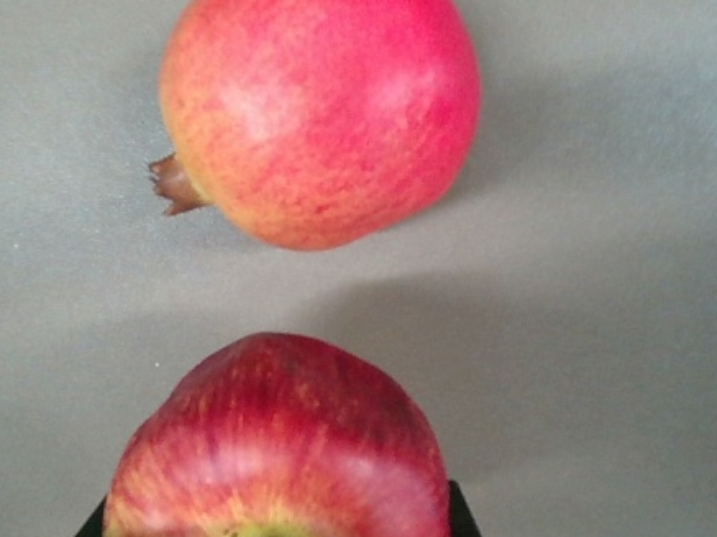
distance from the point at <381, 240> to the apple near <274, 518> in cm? The distance is about 11.4 cm.
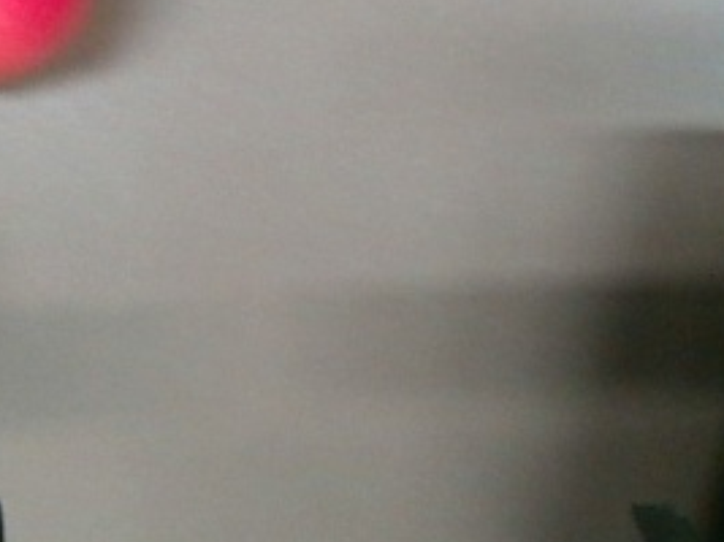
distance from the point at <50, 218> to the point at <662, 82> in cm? The distance is about 18.7 cm.
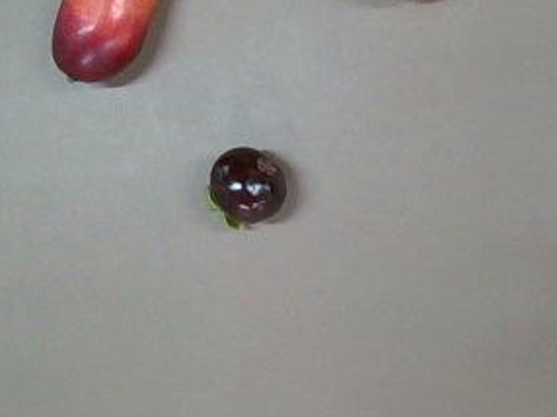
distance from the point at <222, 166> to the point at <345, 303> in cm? The distance is about 15.3 cm.
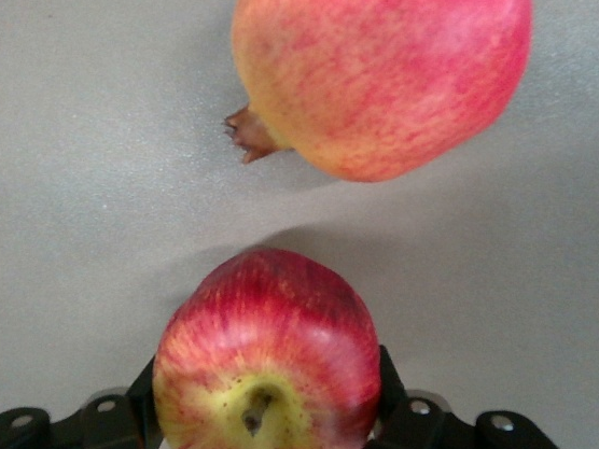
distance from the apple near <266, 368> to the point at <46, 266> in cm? The distance is about 12.0 cm.
